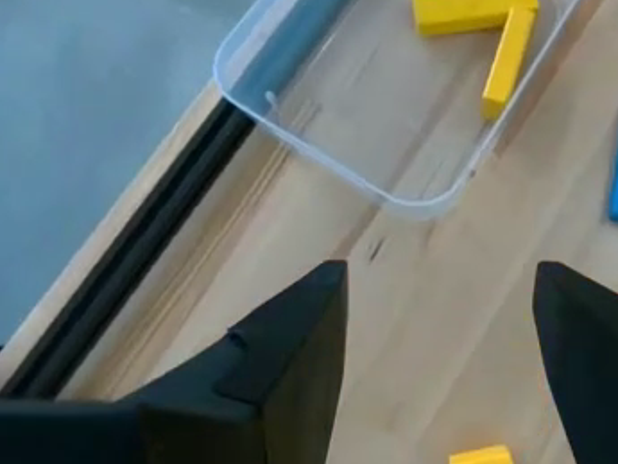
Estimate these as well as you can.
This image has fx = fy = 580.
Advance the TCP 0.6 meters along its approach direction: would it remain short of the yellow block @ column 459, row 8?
no

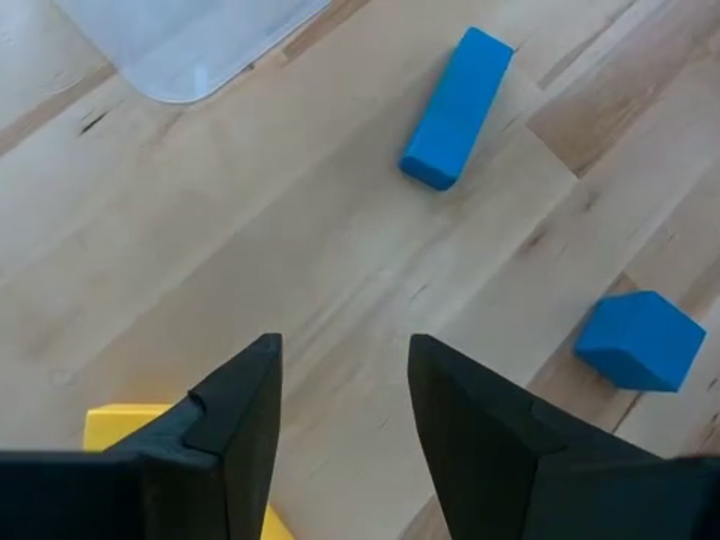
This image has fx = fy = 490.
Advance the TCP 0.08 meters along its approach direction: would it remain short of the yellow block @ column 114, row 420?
no

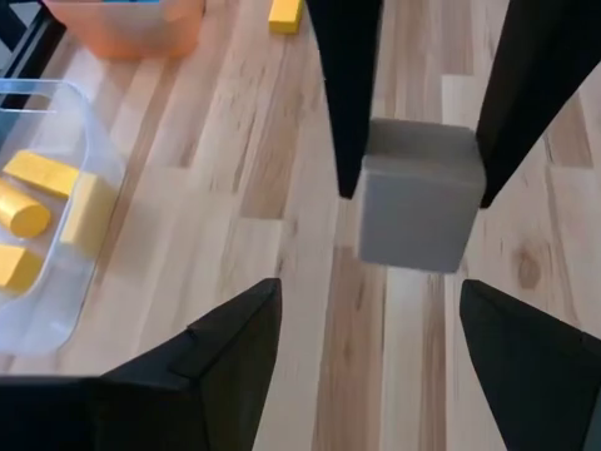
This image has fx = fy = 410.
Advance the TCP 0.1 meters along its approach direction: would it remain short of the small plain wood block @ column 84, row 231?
yes

